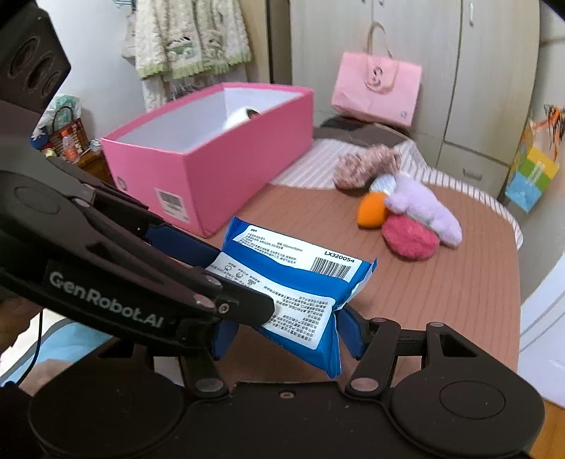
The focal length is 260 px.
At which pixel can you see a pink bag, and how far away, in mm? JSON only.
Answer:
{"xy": [376, 88], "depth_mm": 789}

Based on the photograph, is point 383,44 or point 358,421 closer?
point 358,421

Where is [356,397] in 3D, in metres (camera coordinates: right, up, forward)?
(0.016, -0.034, 0.052)

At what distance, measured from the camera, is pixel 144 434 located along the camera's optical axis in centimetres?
3.7

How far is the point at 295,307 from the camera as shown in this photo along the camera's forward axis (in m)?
0.134

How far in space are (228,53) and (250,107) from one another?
85.1cm

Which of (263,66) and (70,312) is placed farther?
(263,66)

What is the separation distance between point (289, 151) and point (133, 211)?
0.973ft

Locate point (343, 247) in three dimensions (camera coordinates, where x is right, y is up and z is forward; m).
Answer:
(0.063, 0.004, 0.283)

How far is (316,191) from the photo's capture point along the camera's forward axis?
0.357 metres

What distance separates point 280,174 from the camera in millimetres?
387

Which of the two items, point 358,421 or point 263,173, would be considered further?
point 263,173

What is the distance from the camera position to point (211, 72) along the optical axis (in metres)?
0.980

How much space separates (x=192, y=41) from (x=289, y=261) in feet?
3.836

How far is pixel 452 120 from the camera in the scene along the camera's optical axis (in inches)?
32.11

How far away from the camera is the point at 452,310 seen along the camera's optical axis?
8.73 inches

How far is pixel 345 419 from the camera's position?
0.045m

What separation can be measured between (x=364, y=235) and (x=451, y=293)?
0.394 feet

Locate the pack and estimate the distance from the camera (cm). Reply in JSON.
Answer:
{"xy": [300, 279], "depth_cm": 14.8}
